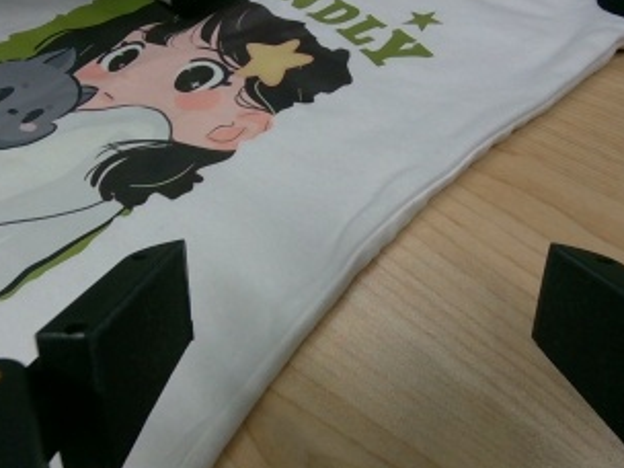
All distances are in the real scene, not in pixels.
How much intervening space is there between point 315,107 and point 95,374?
0.147 m

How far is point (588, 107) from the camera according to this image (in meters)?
0.182

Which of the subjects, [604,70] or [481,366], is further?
[604,70]

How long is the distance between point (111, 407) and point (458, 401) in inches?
3.36

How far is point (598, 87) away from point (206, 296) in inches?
7.29

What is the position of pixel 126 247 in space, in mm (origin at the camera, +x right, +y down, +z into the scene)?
(-61, 4, 148)

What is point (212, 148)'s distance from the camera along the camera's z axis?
175 millimetres

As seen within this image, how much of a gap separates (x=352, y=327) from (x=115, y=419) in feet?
0.245

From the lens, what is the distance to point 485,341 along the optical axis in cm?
12.4

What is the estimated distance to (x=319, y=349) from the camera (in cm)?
12.6

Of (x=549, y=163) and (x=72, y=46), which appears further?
(x=72, y=46)

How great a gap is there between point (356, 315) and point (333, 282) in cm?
1.2

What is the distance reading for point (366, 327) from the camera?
0.129 meters

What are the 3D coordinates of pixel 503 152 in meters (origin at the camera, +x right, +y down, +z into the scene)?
(0.074, -0.031, 0.169)

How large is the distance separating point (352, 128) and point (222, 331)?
95 millimetres

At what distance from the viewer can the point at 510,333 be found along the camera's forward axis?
0.410 ft

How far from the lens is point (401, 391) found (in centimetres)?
11.7

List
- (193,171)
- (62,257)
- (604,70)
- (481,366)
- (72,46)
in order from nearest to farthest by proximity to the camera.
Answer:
1. (481,366)
2. (62,257)
3. (193,171)
4. (604,70)
5. (72,46)

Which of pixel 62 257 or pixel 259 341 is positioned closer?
pixel 259 341

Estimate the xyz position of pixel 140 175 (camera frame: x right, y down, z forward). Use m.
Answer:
(-0.064, -0.022, 0.168)

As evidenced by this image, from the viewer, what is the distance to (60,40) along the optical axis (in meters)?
0.232

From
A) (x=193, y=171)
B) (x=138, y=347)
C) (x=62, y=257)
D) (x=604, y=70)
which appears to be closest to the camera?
(x=138, y=347)

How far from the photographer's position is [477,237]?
0.478ft
